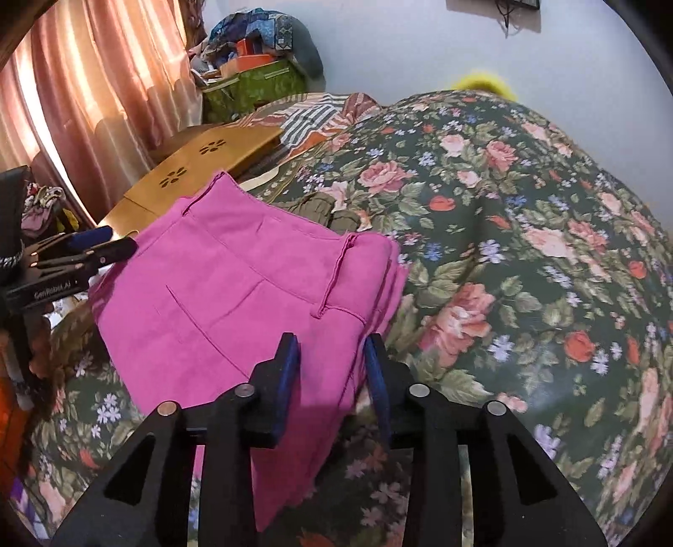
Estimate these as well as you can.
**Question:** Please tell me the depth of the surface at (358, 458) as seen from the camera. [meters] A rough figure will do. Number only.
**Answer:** 0.12

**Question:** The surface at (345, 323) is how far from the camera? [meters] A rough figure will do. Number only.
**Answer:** 0.12

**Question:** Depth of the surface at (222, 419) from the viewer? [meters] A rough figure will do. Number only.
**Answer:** 0.06

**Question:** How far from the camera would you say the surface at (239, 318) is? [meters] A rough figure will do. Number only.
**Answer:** 0.14

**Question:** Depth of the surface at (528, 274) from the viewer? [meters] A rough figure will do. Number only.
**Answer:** 0.14

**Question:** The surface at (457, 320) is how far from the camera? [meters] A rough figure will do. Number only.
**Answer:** 0.15

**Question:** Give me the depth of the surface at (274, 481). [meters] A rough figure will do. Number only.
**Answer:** 0.08

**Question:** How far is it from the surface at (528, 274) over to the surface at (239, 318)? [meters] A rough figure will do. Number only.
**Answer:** 0.19

